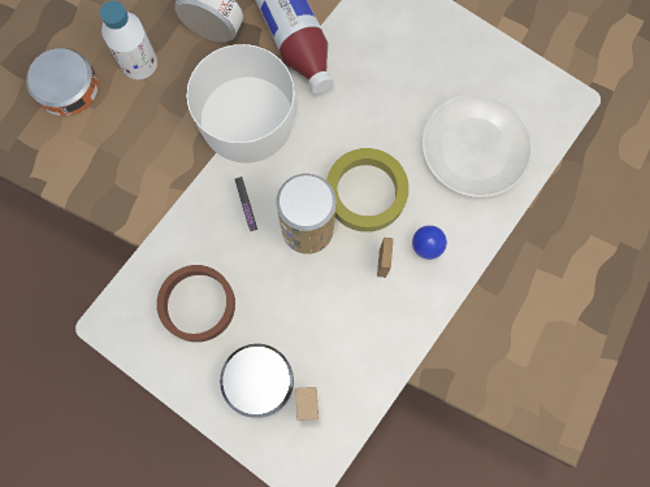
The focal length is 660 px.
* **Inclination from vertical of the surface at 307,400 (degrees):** 90
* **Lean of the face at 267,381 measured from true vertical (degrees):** 90
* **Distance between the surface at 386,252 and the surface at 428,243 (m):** 0.059
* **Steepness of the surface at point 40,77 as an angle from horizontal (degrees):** 0
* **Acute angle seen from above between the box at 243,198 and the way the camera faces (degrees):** 19
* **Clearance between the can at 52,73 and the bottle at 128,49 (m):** 0.034
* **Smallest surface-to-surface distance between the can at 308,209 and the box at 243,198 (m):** 0.030
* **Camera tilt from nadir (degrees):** 14
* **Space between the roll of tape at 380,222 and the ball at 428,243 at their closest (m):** 0.030
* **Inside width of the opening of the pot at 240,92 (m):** 0.128
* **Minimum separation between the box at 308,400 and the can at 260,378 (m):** 0.007
